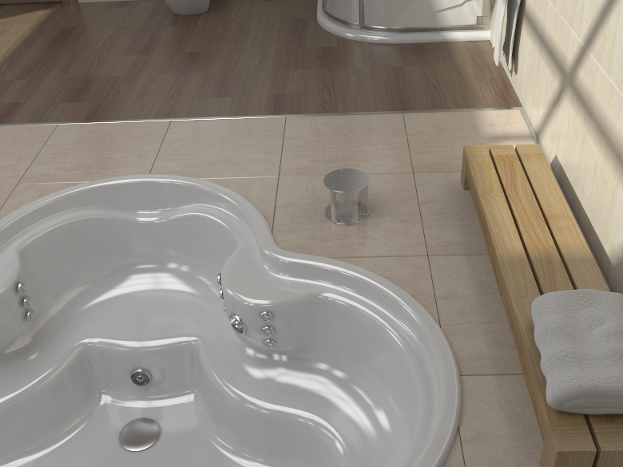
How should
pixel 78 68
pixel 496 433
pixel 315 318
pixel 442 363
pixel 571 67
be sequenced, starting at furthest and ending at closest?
pixel 78 68, pixel 571 67, pixel 315 318, pixel 442 363, pixel 496 433

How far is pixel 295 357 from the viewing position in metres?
2.34

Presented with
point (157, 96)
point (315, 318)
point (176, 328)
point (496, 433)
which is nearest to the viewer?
point (496, 433)

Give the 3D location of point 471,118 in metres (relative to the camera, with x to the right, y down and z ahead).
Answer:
(0.67, -0.48, 2.95)

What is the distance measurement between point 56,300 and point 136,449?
634 millimetres

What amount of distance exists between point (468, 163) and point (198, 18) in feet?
7.68

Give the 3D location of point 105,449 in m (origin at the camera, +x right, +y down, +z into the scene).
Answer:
(-0.71, 0.75, 2.45)

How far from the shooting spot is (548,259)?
195cm

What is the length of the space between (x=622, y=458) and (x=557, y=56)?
153 cm

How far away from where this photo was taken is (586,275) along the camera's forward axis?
1.89 m

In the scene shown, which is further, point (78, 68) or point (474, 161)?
point (78, 68)

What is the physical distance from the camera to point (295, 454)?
2.32m

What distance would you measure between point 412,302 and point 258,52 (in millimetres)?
2080

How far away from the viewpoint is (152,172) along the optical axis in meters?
2.71

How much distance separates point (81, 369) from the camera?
2.54 metres

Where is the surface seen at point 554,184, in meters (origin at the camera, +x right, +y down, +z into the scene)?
(0.77, -0.16, 2.26)

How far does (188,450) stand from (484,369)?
1132 mm

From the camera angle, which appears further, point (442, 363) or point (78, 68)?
point (78, 68)

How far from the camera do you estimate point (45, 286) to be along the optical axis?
8.53 ft

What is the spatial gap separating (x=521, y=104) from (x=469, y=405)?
5.60ft

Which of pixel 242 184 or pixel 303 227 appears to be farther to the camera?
pixel 242 184

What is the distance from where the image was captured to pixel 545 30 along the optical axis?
265 cm

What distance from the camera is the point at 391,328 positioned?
2030 mm
